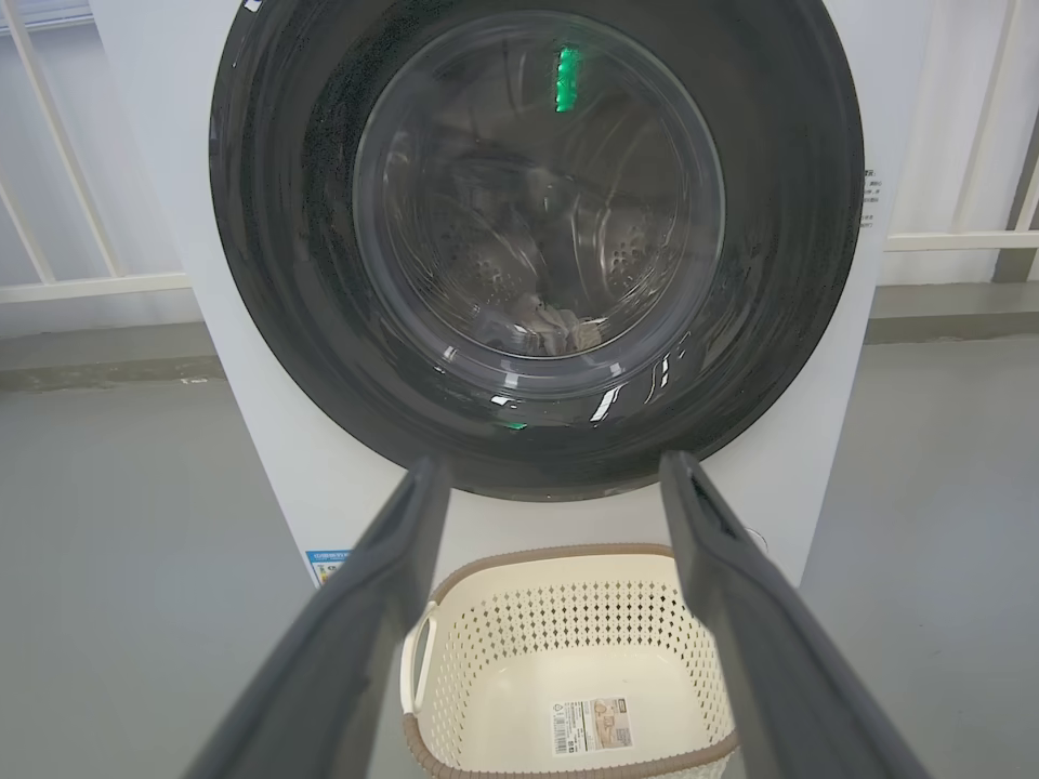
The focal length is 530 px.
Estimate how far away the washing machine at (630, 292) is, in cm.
43.4
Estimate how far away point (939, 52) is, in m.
1.083
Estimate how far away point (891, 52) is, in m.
0.360
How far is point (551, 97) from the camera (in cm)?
37.6
